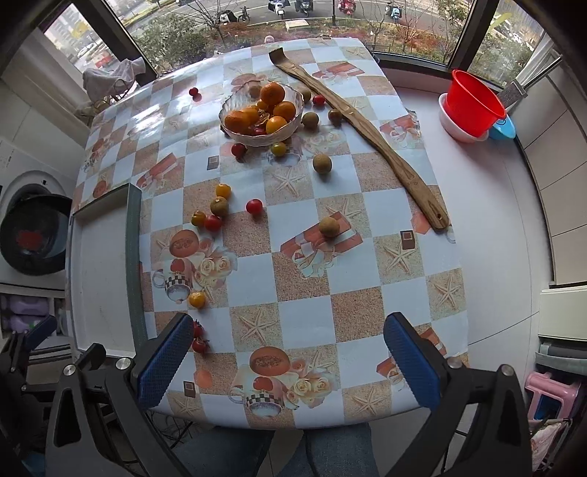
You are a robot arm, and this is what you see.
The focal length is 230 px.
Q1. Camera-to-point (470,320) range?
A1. Roughly 674 mm from the viewpoint.

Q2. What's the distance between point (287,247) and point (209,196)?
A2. roughly 140 mm

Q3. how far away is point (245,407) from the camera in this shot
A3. Roughly 247 mm from the viewpoint.

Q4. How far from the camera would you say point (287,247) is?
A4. The depth is 286 mm.

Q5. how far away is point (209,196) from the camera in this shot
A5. Close to 312 mm.

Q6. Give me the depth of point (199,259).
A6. Somewhere near 297 mm.

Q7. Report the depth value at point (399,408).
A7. About 221 mm from the camera.

